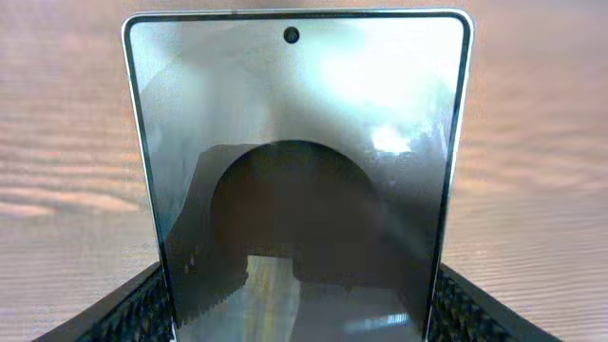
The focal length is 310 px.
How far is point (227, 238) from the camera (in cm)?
8.8
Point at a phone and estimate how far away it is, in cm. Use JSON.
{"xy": [298, 103], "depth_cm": 7.7}
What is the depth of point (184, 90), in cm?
7.6
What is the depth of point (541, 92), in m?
0.31
